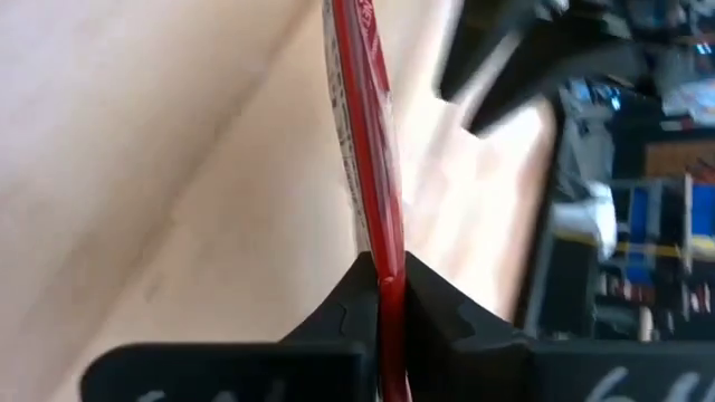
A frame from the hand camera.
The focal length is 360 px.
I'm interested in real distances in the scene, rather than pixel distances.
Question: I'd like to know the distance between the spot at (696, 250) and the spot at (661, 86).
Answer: 295.4 centimeters

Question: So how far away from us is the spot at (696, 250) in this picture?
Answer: 229.4 centimeters

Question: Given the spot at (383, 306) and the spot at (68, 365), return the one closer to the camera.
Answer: the spot at (383, 306)

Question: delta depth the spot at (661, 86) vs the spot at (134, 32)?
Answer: 4.8 centimeters

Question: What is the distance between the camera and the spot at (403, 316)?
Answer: 8.4 centimeters

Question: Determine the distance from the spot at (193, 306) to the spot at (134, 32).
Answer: 10.8 centimeters

